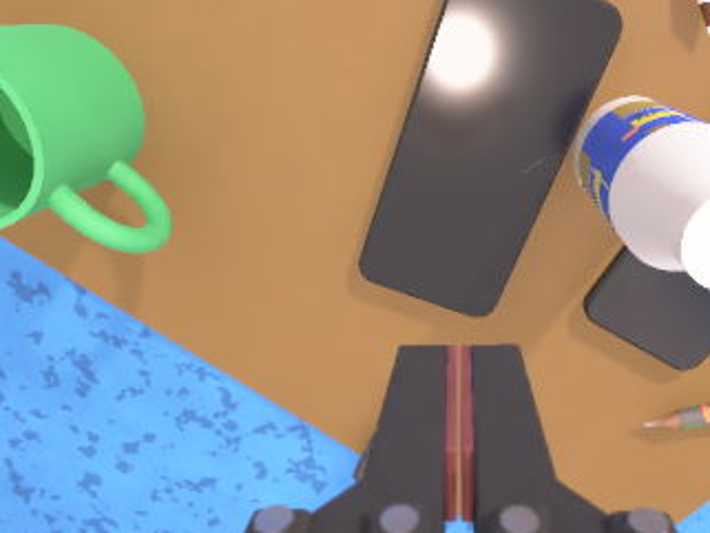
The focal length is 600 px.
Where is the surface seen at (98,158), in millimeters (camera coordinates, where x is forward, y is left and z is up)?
(261, 98, 40)

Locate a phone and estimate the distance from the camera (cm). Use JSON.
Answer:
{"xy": [485, 131], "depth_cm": 26.2}

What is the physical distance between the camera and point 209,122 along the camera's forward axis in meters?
0.289

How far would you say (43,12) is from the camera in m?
0.284

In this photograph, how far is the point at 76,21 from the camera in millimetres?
283

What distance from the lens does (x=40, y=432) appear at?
0.375 metres

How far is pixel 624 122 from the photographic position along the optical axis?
219mm

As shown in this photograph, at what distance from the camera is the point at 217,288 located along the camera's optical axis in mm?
320

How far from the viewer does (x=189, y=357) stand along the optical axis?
1.118 ft

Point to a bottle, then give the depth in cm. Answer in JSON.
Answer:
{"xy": [682, 193], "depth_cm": 16.6}

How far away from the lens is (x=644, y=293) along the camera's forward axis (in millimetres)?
276
